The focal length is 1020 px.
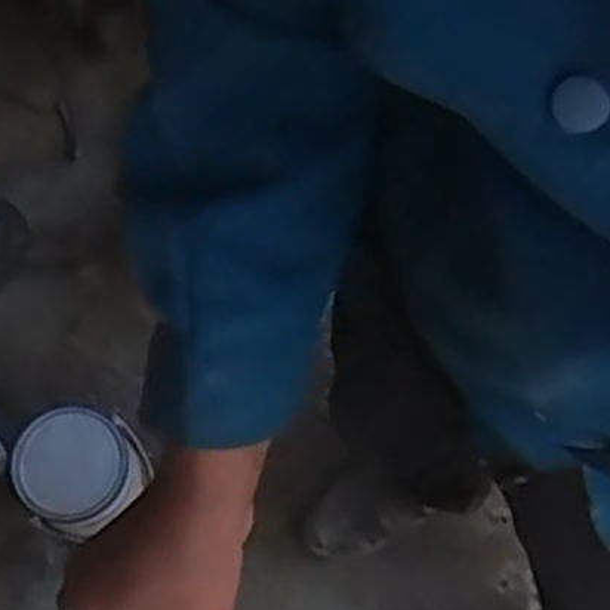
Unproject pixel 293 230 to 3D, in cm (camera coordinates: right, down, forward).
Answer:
(-0.5, -3.5, 48.3)

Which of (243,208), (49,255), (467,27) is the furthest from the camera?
(49,255)

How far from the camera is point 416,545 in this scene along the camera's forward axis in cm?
141.6

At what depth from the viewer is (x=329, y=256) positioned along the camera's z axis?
1.663ft

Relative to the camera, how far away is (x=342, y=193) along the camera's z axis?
0.489m

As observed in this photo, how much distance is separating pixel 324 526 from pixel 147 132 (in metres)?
0.945

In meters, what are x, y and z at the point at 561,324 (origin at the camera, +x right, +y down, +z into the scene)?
(0.084, 0.007, 0.338)

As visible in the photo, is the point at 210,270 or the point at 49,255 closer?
the point at 210,270

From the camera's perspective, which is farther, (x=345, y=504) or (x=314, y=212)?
(x=345, y=504)

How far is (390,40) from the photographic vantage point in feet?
0.873

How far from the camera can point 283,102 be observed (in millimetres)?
461

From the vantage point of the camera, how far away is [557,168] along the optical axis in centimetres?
27.5

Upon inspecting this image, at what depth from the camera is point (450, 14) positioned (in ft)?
0.843

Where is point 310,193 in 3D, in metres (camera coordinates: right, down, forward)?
(0.002, -0.053, 0.480)

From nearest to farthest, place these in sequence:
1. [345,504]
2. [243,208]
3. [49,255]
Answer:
[243,208] → [345,504] → [49,255]

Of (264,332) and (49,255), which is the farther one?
(49,255)

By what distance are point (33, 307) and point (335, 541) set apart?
560 millimetres

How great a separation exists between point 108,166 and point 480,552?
31.10 inches

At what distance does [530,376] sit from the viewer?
377mm

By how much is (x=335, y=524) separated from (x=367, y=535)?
0.045m

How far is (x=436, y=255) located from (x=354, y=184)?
101 mm

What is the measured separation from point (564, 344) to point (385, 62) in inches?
4.91

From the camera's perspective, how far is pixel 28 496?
1.254 metres
